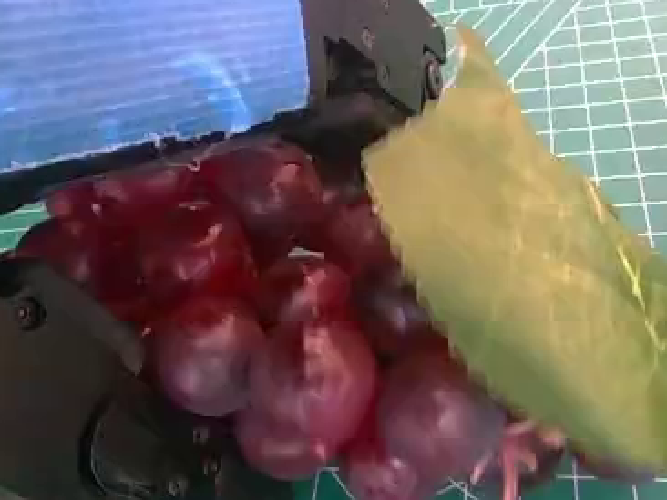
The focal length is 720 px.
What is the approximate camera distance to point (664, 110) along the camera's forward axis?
0.190 meters

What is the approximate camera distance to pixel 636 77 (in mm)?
202

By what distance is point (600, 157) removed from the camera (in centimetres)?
18.4

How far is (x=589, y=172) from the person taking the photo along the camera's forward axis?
0.593 ft

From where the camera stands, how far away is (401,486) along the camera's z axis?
10.3 cm

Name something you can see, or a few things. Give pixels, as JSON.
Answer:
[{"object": "green leaf", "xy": [529, 283]}]

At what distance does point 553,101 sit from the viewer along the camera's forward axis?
0.668 ft
